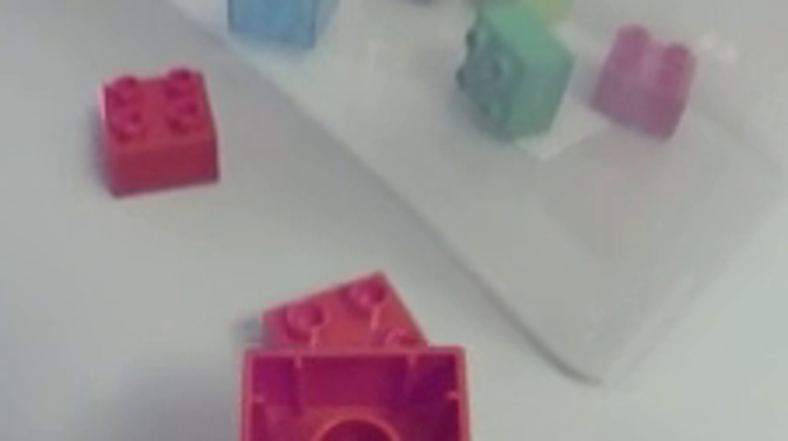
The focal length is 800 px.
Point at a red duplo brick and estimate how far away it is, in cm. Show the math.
Location: (162, 148)
Edge pixels: (103, 139), (211, 122)
Size in the image = √((211 − 103)² + (139 − 122)²) = 109 px
Actual size ≈ 3.1 cm
Distance from the camera = focal length × actual size ÷ size in the image = 800 × 3.1 ÷ 109 = 22.8 cm
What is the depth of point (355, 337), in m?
0.181
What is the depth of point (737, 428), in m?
0.198
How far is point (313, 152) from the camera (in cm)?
24.4
